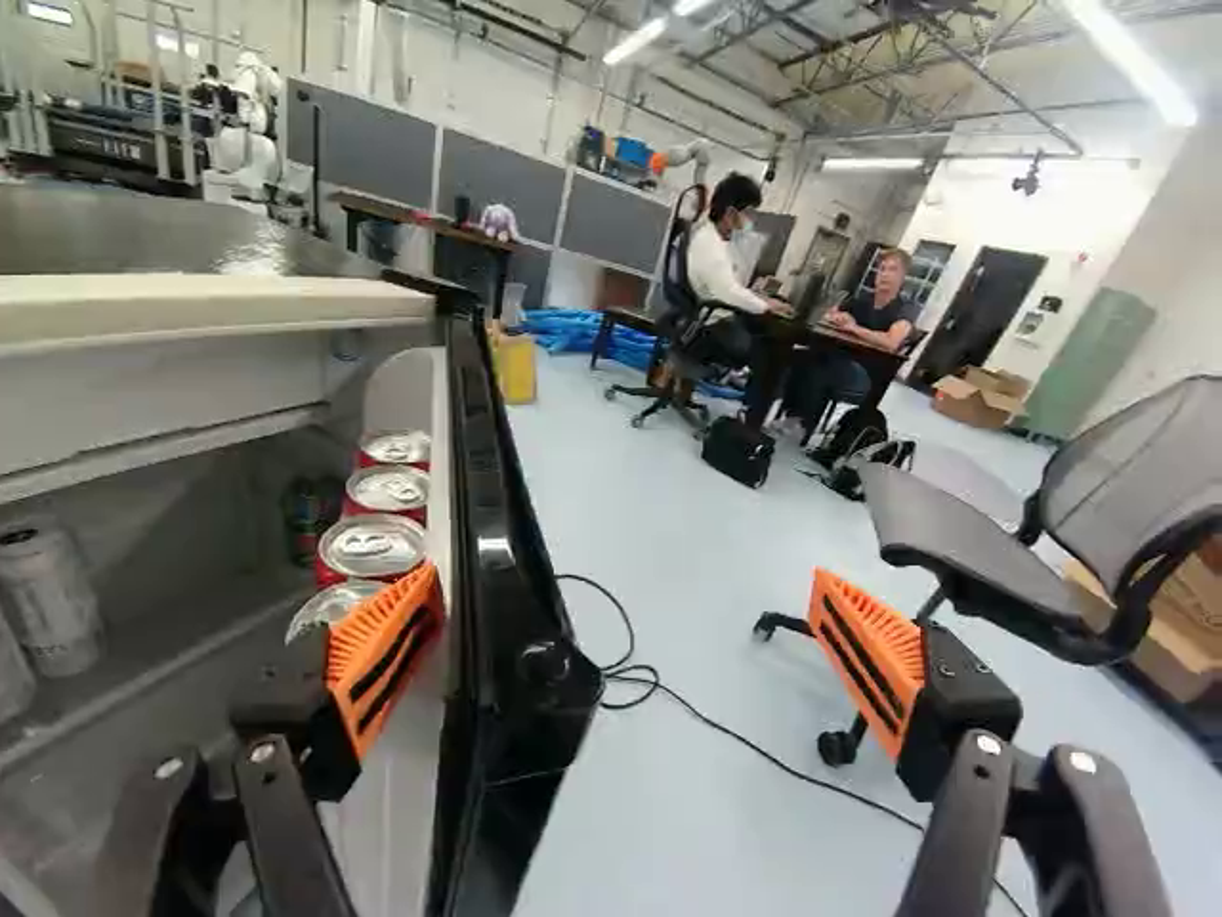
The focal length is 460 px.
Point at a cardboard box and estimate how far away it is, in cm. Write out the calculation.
Position in the image: (982, 400)
Edge pixels: (934, 389), (1020, 405)
Size in the image = √((1020 − 934)² + (405 − 389)²) = 87 px
Real size ≈ 105.0 cm
Distance from the camera = focal length × real size ÷ size in the image = 460 × 105.0 ÷ 87 = 555.2 cm
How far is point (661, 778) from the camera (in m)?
0.91
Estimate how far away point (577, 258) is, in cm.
353.8
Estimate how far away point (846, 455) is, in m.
2.63
